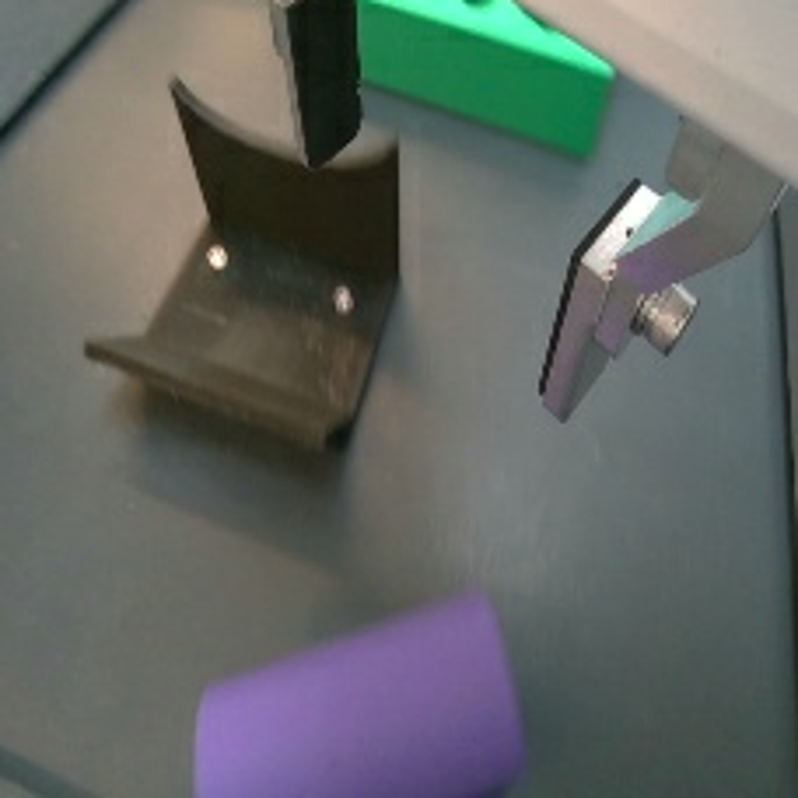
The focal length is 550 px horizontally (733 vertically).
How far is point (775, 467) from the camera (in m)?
0.261
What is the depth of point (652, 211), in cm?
10.2
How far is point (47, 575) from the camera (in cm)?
23.8
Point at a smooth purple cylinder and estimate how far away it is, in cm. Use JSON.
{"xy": [425, 701], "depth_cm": 17.3}
